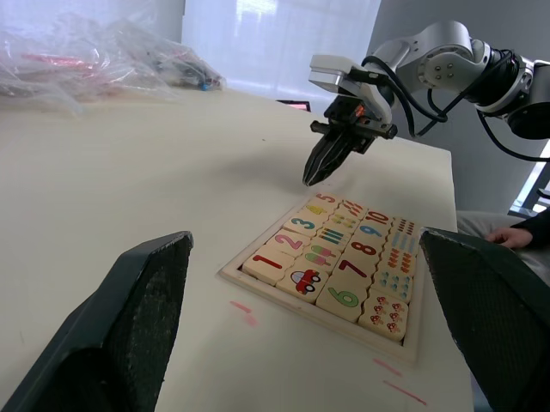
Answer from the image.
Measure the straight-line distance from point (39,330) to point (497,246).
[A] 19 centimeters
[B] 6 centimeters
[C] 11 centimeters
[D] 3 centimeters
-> A
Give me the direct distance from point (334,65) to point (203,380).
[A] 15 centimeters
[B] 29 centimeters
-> B
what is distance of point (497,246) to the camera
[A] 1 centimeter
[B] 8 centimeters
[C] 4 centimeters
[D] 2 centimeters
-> B
